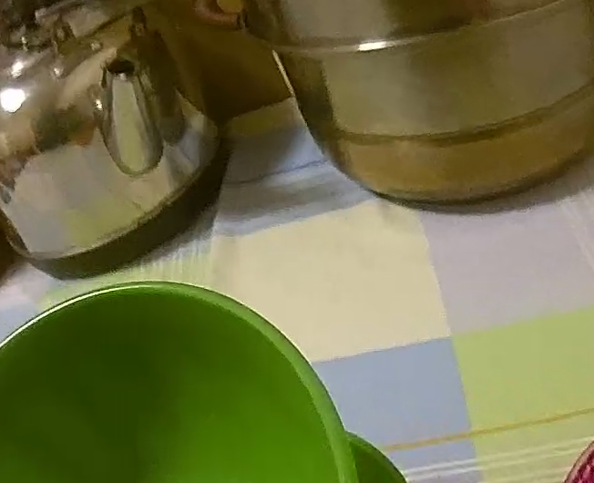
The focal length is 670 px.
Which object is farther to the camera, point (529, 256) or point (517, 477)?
point (529, 256)

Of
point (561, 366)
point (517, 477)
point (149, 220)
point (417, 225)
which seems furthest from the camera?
point (149, 220)

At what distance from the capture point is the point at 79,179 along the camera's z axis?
0.54 metres

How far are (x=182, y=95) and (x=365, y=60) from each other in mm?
214

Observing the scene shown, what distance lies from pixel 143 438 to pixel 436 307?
26.8 cm

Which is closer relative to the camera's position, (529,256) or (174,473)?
(174,473)

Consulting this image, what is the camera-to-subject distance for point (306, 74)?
46.3 cm

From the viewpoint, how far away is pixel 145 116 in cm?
48.4

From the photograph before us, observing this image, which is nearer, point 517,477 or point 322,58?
point 517,477

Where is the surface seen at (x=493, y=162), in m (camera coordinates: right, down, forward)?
(0.128, -0.055, 0.439)

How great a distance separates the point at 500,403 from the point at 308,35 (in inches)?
10.15

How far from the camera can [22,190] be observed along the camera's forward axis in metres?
0.55

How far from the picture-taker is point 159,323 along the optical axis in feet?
0.58

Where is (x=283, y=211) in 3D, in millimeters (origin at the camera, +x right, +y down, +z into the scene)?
(-11, -24, 553)

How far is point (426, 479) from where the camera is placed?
33.6cm

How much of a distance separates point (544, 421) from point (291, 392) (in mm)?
236

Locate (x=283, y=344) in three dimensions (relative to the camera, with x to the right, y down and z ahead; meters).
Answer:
(-0.003, 0.022, 0.145)

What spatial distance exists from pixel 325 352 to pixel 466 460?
12.5 centimetres

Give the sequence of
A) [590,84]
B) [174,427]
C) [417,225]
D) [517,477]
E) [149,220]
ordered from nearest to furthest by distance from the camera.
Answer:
[174,427] → [517,477] → [590,84] → [417,225] → [149,220]

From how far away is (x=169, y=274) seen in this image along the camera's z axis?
1.814 ft

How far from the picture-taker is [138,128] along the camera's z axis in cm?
48.8

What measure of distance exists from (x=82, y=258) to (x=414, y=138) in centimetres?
30.5

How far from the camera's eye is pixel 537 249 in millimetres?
430
